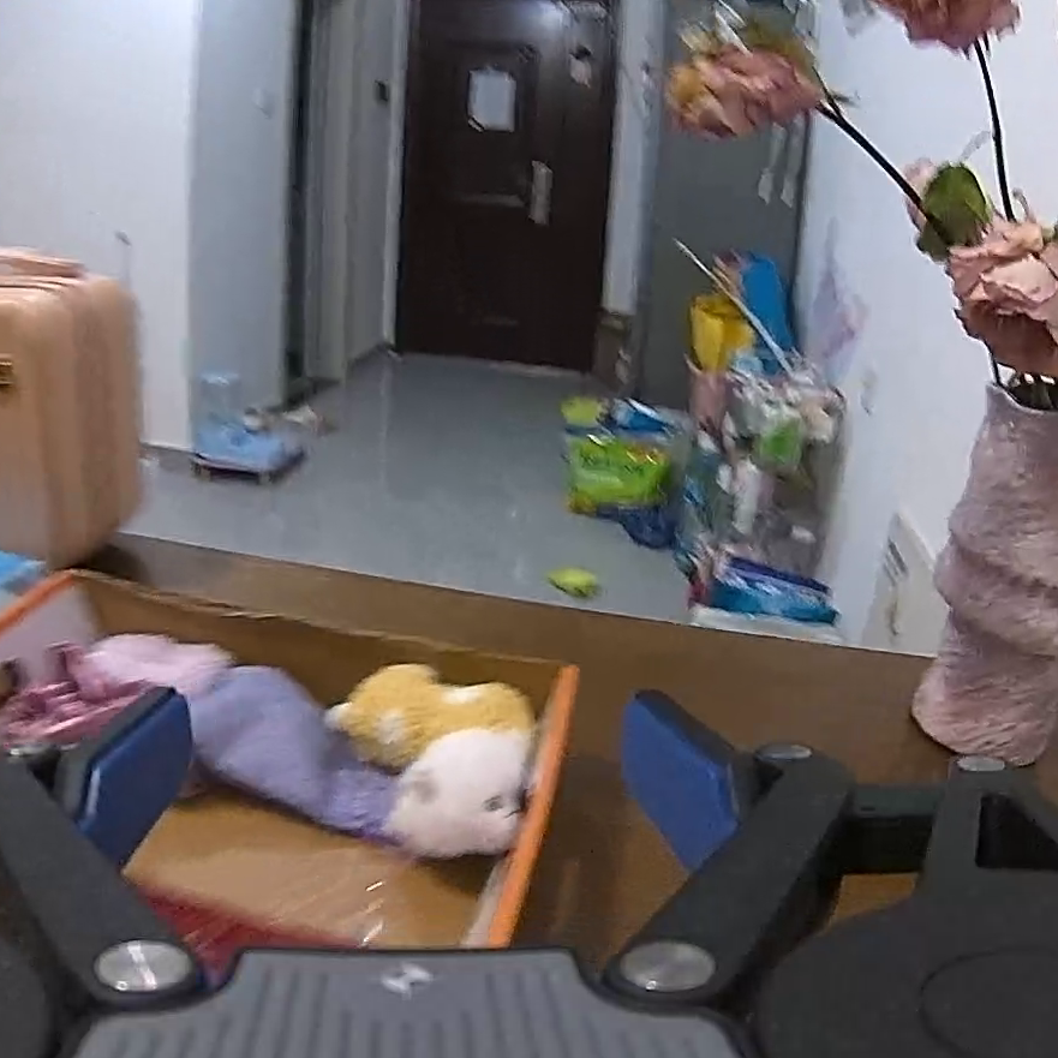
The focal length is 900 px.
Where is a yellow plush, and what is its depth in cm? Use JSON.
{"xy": [396, 709], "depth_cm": 47.3}
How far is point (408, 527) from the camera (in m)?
2.81
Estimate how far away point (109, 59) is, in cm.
267.5
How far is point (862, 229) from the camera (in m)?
1.87
